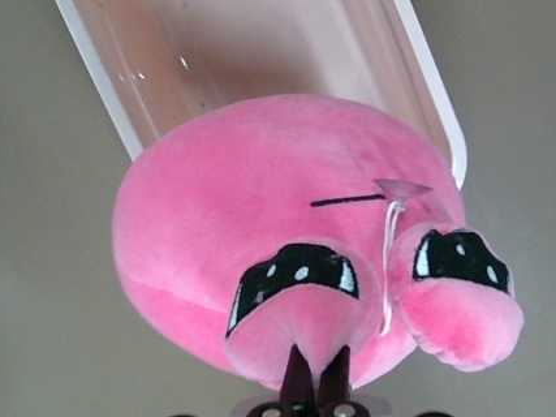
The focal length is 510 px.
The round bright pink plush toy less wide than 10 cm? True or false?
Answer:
false
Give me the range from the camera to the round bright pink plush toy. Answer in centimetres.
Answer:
The camera is 21.0 cm from the round bright pink plush toy.
